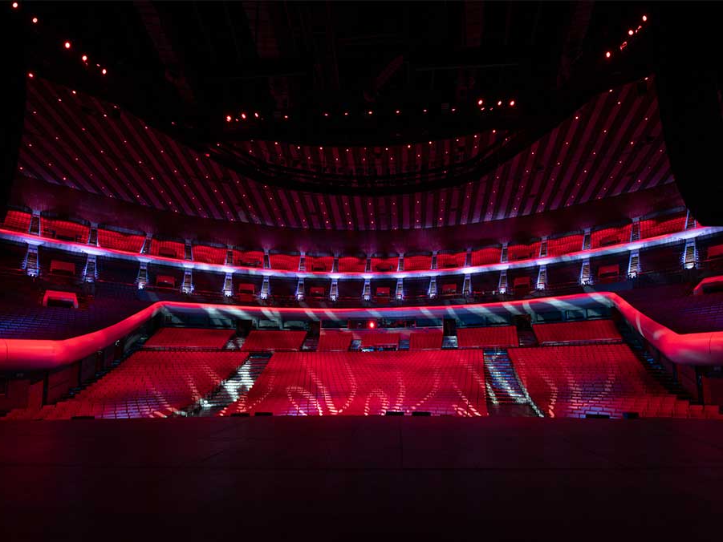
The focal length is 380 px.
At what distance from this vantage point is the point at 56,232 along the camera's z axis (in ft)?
72.4

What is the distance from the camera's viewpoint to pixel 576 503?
165 centimetres

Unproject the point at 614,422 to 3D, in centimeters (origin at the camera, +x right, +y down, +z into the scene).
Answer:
(302, 182, 438)

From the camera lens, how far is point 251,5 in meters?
9.21

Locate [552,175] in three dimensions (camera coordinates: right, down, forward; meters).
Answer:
(9.54, -4.73, 18.44)

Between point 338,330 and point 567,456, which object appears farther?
point 338,330

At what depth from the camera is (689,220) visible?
63.2 feet

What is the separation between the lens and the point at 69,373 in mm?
15317

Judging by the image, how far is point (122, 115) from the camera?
47.9 feet

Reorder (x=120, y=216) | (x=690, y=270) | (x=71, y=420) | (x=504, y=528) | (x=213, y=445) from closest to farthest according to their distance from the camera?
(x=504, y=528) → (x=213, y=445) → (x=71, y=420) → (x=690, y=270) → (x=120, y=216)

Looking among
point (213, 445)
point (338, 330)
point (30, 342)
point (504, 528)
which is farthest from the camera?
point (338, 330)

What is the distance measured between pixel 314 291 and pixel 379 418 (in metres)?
23.7

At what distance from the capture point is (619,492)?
1.79 m

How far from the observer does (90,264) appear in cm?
2320

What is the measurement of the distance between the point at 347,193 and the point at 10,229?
1831 centimetres

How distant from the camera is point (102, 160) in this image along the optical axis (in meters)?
17.9

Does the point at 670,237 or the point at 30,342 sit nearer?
the point at 30,342

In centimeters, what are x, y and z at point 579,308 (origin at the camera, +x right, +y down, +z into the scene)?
(1341, 230, 2260)

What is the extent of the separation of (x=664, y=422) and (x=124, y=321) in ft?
66.6

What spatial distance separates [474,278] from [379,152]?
1417 cm

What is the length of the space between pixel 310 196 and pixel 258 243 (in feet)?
24.9

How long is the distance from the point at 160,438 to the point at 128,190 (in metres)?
21.1
